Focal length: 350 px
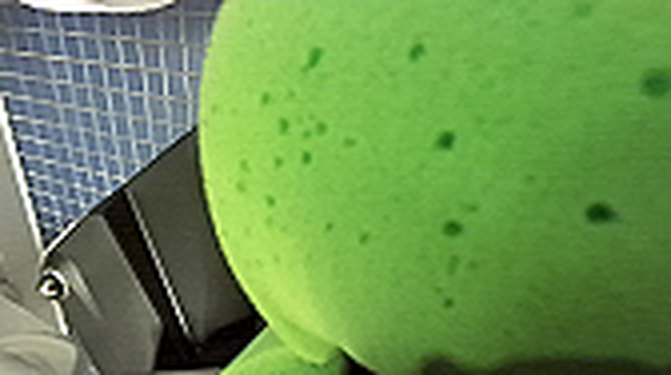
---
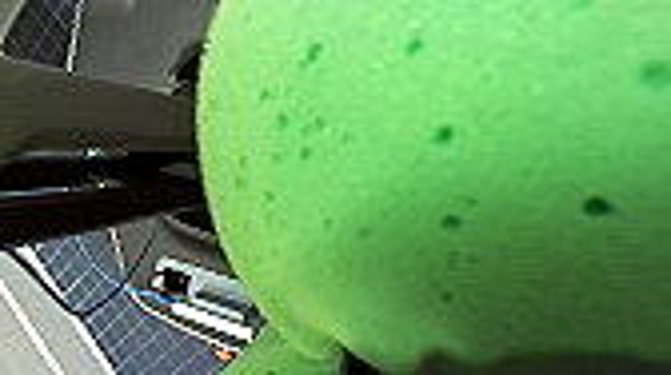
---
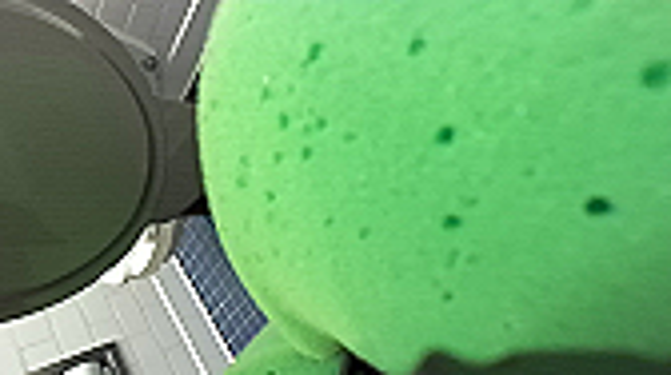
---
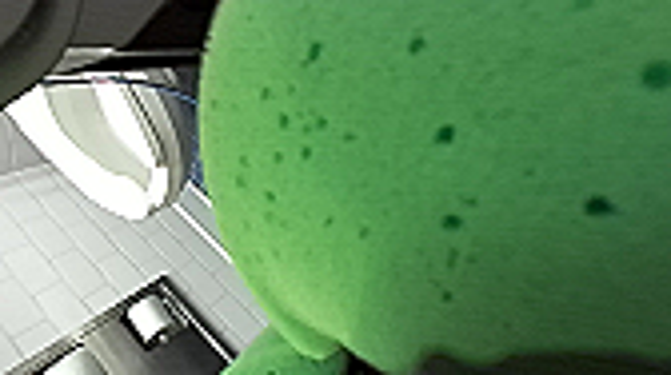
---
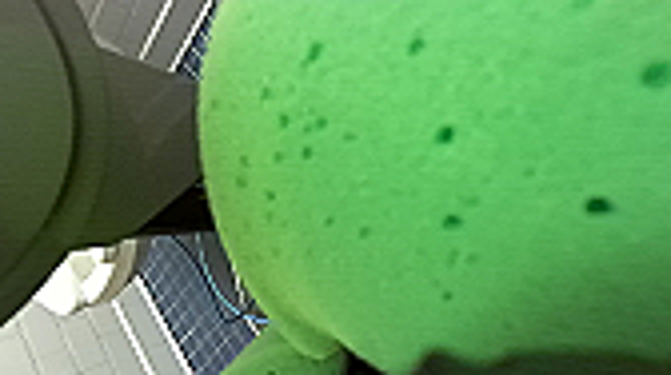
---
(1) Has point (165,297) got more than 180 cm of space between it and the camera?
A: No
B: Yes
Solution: A
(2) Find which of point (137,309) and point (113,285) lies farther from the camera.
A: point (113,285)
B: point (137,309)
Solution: B
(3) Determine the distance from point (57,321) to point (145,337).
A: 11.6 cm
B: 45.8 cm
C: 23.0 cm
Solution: C
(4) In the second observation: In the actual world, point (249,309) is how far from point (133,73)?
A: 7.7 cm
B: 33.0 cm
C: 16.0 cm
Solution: B
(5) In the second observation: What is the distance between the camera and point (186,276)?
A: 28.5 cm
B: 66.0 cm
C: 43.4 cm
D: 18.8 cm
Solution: C
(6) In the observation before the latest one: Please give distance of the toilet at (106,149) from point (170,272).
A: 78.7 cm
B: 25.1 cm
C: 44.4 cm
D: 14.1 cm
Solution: C
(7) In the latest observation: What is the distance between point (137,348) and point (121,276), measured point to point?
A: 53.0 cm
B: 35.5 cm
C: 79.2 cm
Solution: A
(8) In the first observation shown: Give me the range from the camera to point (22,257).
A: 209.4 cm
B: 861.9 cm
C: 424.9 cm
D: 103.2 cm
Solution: D
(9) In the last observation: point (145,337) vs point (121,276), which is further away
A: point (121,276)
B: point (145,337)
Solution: B
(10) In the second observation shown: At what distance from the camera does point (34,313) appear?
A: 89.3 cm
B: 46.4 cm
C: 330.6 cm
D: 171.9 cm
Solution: A
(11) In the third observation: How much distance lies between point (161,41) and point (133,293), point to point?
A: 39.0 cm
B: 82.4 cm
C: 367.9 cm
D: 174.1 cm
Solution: B
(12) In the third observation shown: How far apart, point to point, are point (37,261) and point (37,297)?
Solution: 1.5 cm.
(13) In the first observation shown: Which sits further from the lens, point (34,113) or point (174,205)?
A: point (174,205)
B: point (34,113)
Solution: B
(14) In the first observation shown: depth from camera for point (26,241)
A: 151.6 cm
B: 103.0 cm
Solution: B
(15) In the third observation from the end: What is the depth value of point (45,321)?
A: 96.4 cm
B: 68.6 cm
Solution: A
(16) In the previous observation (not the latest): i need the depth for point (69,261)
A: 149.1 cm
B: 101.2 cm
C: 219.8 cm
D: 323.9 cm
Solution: B
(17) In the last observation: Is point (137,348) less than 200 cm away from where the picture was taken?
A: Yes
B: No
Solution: A
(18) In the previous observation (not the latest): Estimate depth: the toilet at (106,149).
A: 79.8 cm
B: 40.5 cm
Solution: A
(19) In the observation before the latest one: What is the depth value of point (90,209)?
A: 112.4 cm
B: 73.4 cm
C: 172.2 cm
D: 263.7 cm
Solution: A
